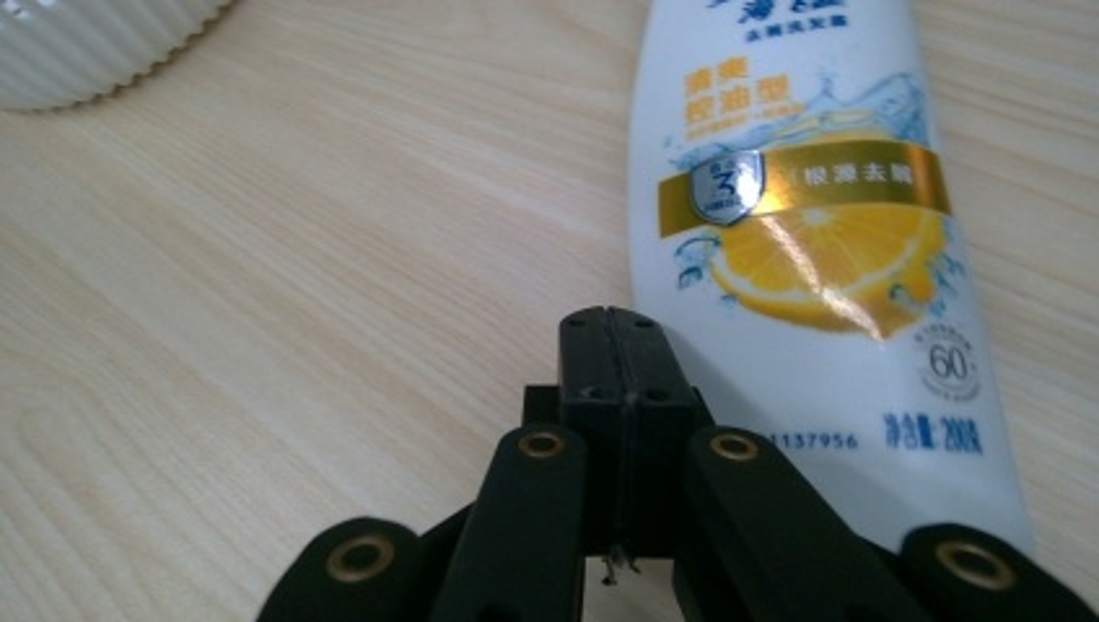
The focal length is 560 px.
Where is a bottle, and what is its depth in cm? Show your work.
Position in the image: (802, 278)
Edges: (658, 318), (963, 247)
Size in the image = √((963 − 658)² + (318 − 247)²) = 313 px
Real size ≈ 5.8 cm
Distance from the camera = focal length × real size ÷ size in the image = 560 × 5.8 ÷ 313 = 10.4 cm
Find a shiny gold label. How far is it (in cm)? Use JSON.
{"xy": [854, 172], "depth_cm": 10.2}
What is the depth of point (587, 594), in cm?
9.1
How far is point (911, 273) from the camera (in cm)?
9.7
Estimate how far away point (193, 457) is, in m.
0.136
